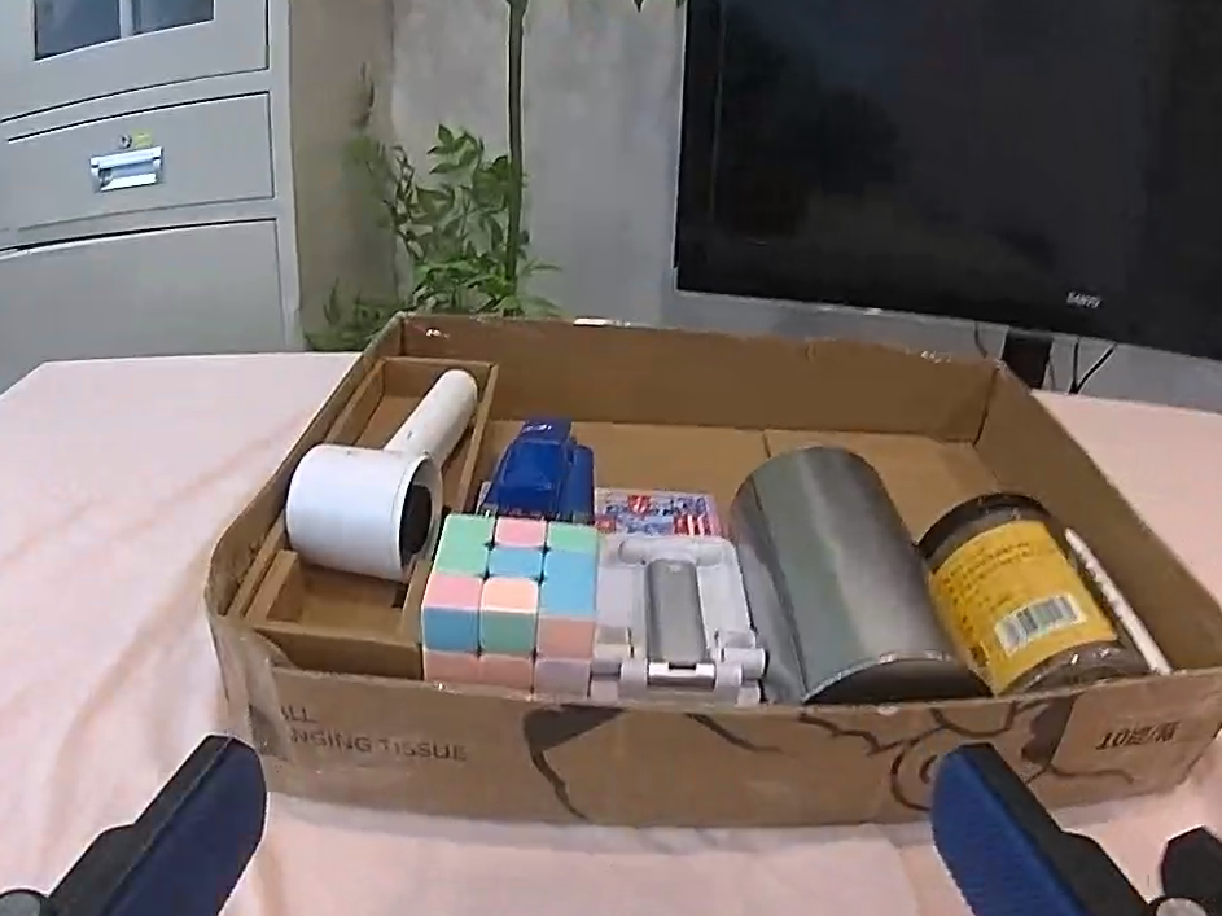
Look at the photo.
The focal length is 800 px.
Prompt: Poking the silver cylinder @ (831, 566) so it moves away from the image's vertical centre line: right or left side?
Response: left

Prompt: Measuring how far the silver cylinder @ (831, 566) is from the pastel cube @ (507, 601), with the tape's end hooked on the pastel cube @ (507, 601), which way does the tape run across the photo: right or left?
Response: right

